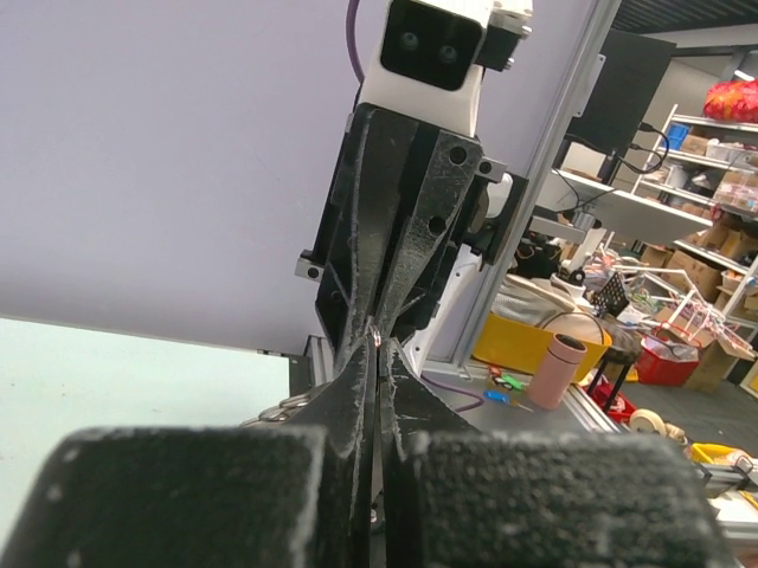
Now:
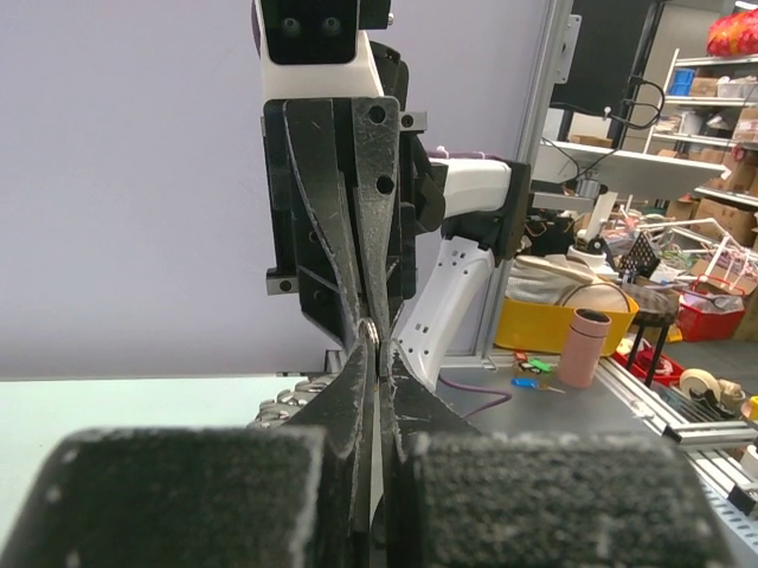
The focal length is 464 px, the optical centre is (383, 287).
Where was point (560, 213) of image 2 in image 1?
[549, 240]
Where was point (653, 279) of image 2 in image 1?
[619, 319]
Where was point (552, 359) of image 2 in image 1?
[524, 378]
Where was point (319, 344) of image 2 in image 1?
[305, 328]
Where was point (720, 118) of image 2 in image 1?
[705, 177]
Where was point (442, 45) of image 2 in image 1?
hidden
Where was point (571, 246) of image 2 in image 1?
[554, 274]
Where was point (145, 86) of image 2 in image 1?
[177, 43]
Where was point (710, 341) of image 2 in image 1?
[662, 386]
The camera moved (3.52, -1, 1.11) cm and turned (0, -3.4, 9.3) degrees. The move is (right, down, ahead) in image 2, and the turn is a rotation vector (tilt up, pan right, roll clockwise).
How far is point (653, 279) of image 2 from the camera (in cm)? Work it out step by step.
Match in image 1: (619, 319)
Lens distortion: small
With the camera's turn undone = (619, 319) rotated by (0, 3.4, -9.3) degrees = (657, 278)
Disparity in x = 657 - 653 = 4 px, too small to triangulate
Estimated depth ≈ 348.8 cm
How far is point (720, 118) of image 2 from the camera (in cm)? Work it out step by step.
Match in image 1: (705, 177)
Lens distortion: small
With the camera's turn undone = (705, 177) rotated by (0, 3.4, -9.3) degrees = (724, 117)
Disparity in x = 724 - 720 = 4 px, too small to triangulate
Estimated depth ≈ 406.4 cm
